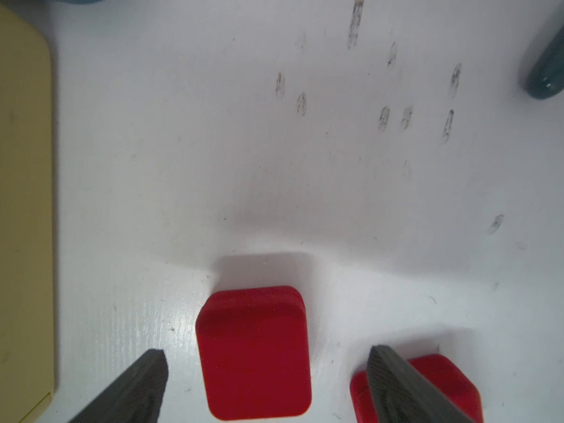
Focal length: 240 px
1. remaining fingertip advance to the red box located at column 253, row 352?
about 1.3 cm
